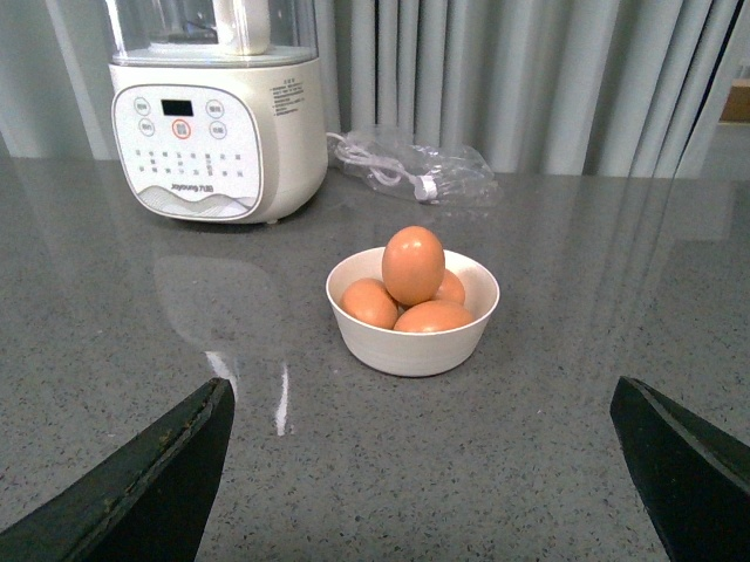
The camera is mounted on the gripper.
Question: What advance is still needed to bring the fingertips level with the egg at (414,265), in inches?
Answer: 7.5 inches

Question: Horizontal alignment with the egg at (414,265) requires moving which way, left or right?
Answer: right

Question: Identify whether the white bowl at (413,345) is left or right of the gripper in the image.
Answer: right

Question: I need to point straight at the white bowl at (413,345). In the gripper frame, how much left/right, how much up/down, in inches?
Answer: 0.6 inches right / 4.1 inches down

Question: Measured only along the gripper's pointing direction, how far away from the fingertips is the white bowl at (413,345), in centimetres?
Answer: 15.3 centimetres

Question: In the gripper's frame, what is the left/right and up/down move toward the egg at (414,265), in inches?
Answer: 0.6 inches right / 2.7 inches down

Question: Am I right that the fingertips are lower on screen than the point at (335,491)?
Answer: no

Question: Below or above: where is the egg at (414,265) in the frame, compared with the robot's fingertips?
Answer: above

